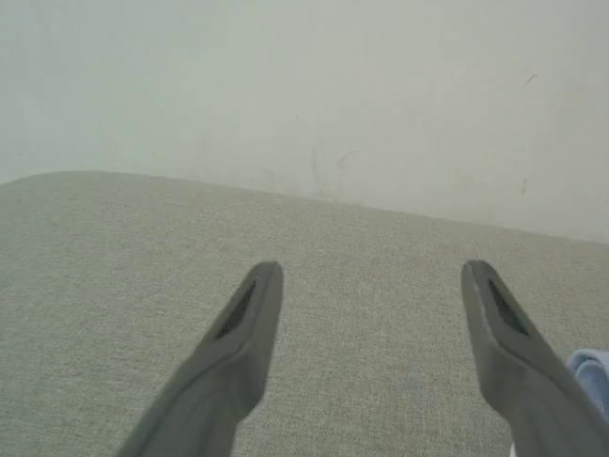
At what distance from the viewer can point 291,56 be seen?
0.546 meters

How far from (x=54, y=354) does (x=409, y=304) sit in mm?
201

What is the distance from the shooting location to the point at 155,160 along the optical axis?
66.7cm

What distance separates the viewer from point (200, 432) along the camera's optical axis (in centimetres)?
7.2

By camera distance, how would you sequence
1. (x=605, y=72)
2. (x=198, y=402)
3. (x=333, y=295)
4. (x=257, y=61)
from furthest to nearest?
(x=257, y=61)
(x=605, y=72)
(x=333, y=295)
(x=198, y=402)

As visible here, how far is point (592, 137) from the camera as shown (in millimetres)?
493

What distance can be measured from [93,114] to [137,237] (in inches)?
13.77

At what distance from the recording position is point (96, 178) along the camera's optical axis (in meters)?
0.489

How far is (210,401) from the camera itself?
3.02 inches

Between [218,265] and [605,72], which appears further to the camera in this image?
[605,72]

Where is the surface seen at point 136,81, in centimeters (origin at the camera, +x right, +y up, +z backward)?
(-20.7, 18.5, -61.3)

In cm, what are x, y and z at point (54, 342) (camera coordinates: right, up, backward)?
(-13.3, -6.1, -27.6)

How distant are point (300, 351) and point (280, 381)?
0.023 m

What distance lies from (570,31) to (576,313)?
325mm

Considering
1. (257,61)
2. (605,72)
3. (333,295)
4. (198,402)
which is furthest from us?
(257,61)

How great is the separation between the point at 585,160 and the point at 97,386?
532 mm

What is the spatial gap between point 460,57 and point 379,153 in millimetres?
154

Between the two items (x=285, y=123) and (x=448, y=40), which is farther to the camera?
(x=285, y=123)

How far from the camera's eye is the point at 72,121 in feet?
2.194

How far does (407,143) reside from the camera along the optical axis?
0.563 meters

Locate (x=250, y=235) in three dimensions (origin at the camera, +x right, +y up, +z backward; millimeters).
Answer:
(-42, -5, -384)

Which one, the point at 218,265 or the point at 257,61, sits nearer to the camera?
the point at 218,265

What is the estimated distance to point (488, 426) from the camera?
0.218 meters
